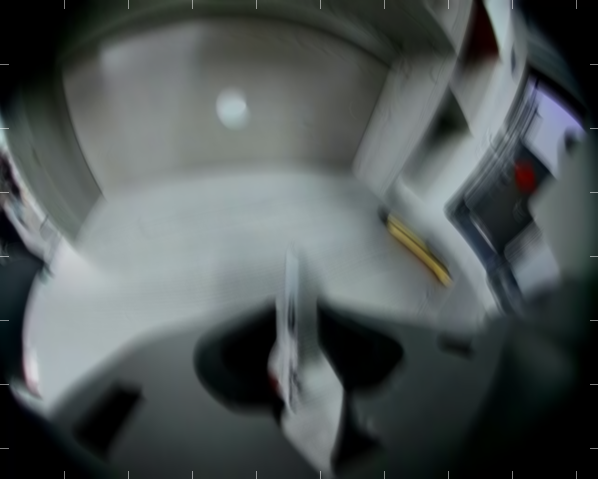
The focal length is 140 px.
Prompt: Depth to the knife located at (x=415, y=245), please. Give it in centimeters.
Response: 19.3

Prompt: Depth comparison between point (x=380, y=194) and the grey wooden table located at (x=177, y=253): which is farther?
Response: point (x=380, y=194)

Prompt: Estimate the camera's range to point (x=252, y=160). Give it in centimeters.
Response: 25.8

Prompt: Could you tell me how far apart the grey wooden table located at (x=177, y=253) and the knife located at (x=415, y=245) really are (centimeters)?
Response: 34.2

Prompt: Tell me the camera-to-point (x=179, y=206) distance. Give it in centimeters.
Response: 17.8

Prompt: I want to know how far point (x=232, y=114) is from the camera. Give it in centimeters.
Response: 18.0

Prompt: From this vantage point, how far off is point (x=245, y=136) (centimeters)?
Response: 21.6

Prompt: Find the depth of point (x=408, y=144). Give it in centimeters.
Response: 19.6

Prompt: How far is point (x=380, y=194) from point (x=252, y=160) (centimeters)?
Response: 28.9

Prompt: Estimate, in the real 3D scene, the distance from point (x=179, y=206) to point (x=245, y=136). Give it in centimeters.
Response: 16.6

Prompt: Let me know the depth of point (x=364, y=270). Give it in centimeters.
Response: 16.9

